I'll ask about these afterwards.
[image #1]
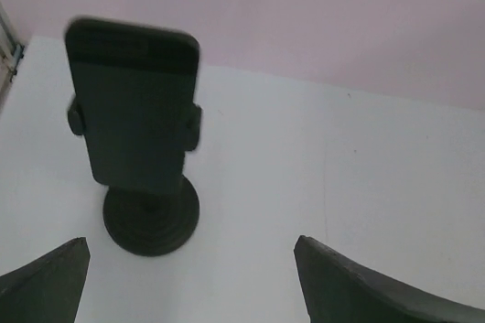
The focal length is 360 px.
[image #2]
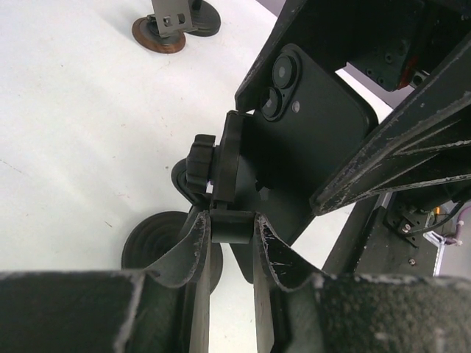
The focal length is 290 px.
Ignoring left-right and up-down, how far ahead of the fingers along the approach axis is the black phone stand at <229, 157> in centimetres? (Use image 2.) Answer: The approach depth from the fingertips to the black phone stand at <229, 157> is about 2.9 cm.
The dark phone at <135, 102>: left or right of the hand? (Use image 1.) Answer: Compared with the jaws, the dark phone at <135, 102> is off to the left.
